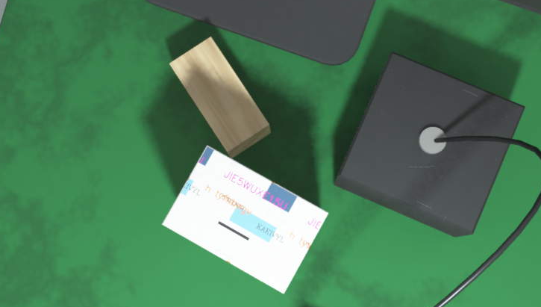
The depth of the box @ (245, 219) is 0.608 m.
The estimated depth of the point at (299, 13) from the camera is 0.794 m.
distance from the box @ (245, 219) to the point at (339, 236) is roughly 0.189 m
The point at (465, 224) sits 0.691 m from the camera.
The z-distance from the camera to the block @ (221, 97) is 0.748 m.
The distance from the camera to the point at (160, 227) is 0.783 m.
